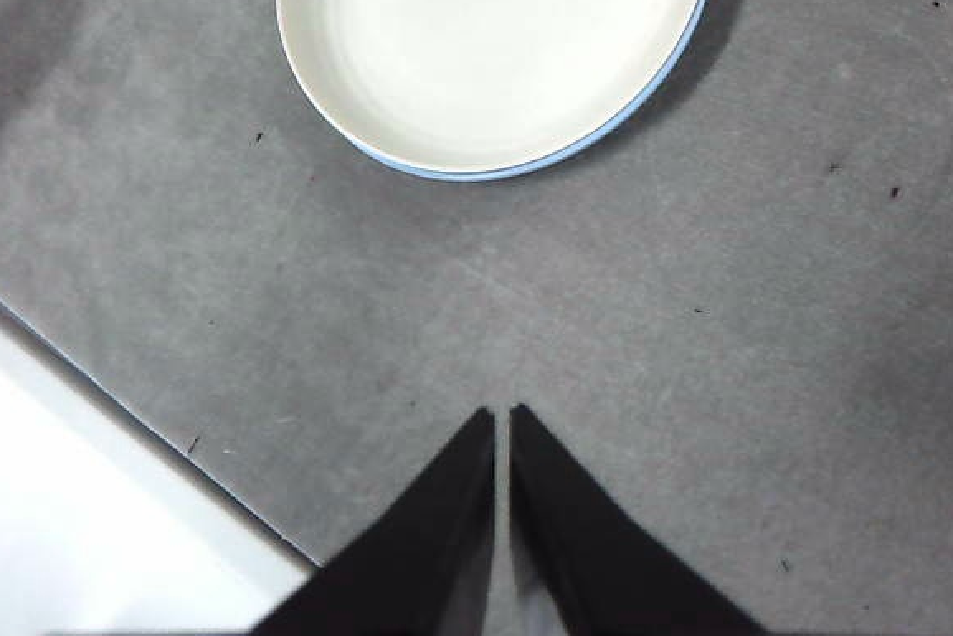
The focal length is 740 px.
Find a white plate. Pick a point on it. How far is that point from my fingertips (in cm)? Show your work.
Where the fingertips would meet: pixel (504, 431), depth ≈ 12.3 cm
White plate: pixel (479, 10), depth ≈ 36.3 cm
Forward = object depth - fingertip depth = 36.3 - 12.3 = 24.0 cm
Right of the fingertips ≈ -1.0 cm
Down from the fingertips ≈ -14.7 cm
Straight-line distance = √(forward² + right² + down²) = √(24.0² + (-1.0)² + (-14.7)²) = 28.2 cm
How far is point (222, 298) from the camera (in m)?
0.375
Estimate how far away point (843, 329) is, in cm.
28.5
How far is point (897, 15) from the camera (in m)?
0.307
